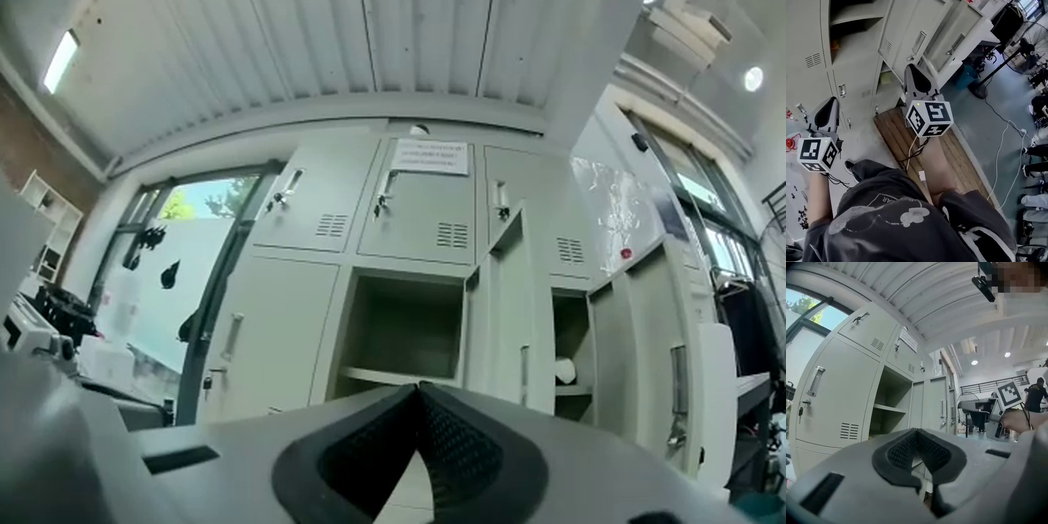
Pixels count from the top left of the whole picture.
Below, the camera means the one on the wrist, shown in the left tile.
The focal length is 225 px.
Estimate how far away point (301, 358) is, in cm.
40.0
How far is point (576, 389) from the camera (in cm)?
42.2
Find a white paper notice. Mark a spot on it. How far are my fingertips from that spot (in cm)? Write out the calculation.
Where the fingertips would meet: at (405, 377), depth ~ 10.7 cm
White paper notice: at (429, 154), depth ~ 61.2 cm
Ahead = object depth - fingertip depth = 61.2 - 10.7 = 50.5 cm
Right of the fingertips ~ 3.8 cm
Down from the fingertips ~ -39.2 cm
Distance = sqrt(ahead**2 + right**2 + down**2) = sqrt(50.5**2 + 3.8**2 + (-39.2)**2) = 64.0 cm
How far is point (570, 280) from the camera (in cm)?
45.7
